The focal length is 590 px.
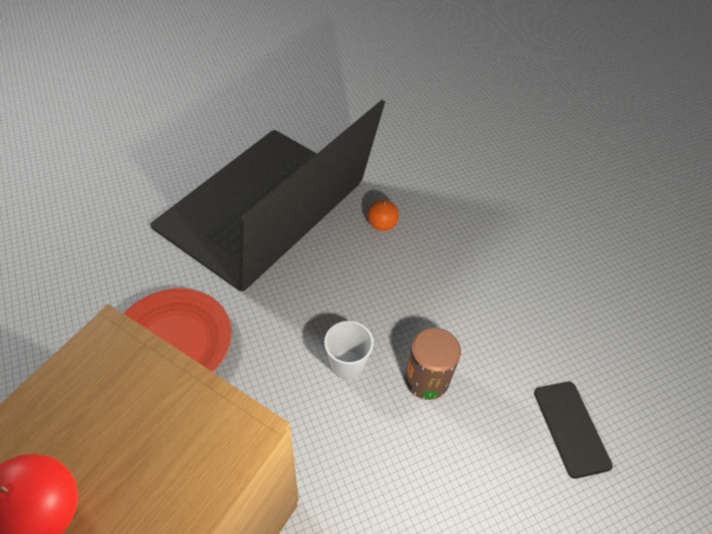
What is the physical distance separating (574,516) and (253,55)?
122.8cm

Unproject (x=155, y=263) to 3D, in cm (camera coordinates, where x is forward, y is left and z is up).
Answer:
(109.0, 36.9, 0.6)

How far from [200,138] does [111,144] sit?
0.613 feet

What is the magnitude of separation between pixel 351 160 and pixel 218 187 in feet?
0.948

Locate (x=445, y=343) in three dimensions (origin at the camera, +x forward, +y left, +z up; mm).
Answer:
(892, -134, -116)

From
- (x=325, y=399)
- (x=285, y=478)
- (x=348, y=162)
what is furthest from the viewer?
(x=348, y=162)

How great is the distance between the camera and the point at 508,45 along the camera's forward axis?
155.8 cm

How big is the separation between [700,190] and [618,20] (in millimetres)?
648

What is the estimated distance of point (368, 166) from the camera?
4.153 ft

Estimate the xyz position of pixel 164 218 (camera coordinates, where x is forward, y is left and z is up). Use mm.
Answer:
(1140, 368, 93)

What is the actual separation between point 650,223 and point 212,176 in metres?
0.896

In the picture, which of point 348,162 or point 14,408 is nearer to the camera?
point 14,408

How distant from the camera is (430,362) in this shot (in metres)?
0.872

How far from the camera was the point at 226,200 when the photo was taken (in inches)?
46.23

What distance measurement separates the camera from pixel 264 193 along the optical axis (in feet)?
3.905

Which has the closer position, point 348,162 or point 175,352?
point 175,352

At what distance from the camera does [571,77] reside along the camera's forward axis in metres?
1.487

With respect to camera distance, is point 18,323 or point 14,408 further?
point 18,323

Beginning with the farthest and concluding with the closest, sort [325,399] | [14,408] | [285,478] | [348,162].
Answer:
[348,162]
[325,399]
[285,478]
[14,408]

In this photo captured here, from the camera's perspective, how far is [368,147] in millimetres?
1129

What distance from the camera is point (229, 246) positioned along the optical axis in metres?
1.107

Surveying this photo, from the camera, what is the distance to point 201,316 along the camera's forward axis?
3.345ft

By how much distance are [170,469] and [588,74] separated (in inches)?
54.24
